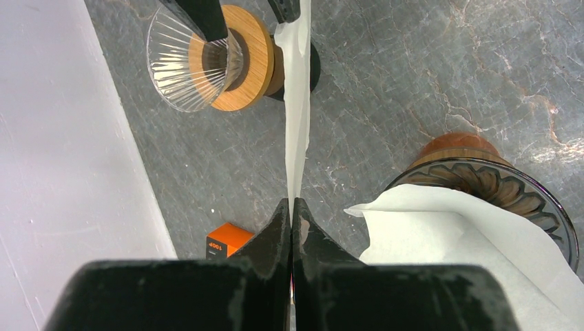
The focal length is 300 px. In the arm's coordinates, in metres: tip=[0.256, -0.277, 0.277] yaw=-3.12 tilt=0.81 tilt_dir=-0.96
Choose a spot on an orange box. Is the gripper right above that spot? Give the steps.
Orange box: at (230, 237)
Going straight down, the gripper lands at: (399, 138)
Error right in the picture ≈ -0.251 m
Error up in the picture ≈ -0.178 m
Picture right, in the arm's axes = (cos(yaw), sin(yaw)) = (cos(-3.12), sin(-3.12)) = (-1.000, -0.022)
Picture up, in the arm's axes = (-sin(yaw), cos(yaw)) = (0.022, -1.000)
Move = error right * picture right + error up * picture up = -0.251 * (-1.000, -0.022) + (-0.178) * (0.022, -1.000) = (0.247, 0.184) m
Goal = tip + move = (0.256, -0.277) + (0.247, 0.184) = (0.503, -0.093) m
Length of the move = sqrt(0.247^2 + 0.184^2) = 0.308 m
Lined up (within 0.02 m)? 0.308 >= 0.02, so no
